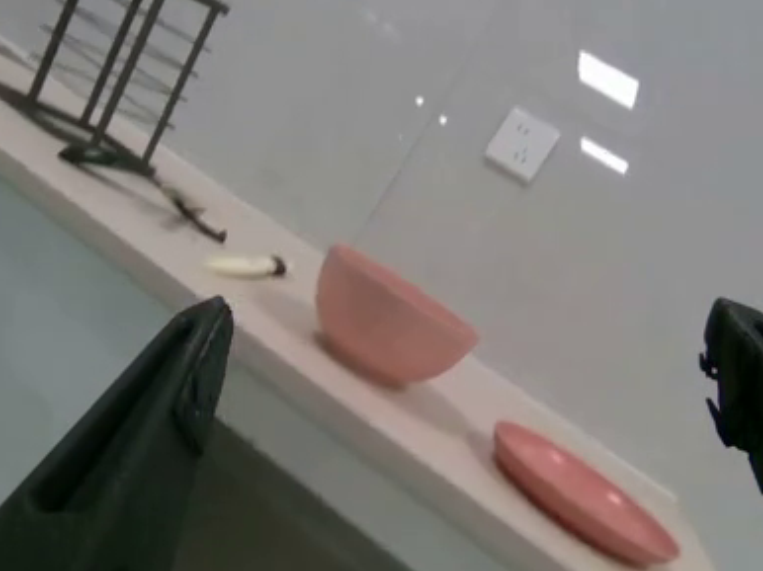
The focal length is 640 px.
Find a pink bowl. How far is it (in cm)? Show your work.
Position in the image: (396, 334)
Edges: (319, 286), (448, 368)
Size in the image = √((448 − 319)² + (368 − 286)²) = 153 px
Physical size ≈ 11.7 cm
Depth = focal length × physical size / size in the image = 640 × 11.7 / 153 = 48.9 cm
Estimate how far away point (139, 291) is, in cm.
45.4
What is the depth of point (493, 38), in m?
0.982
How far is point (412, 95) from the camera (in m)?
1.023
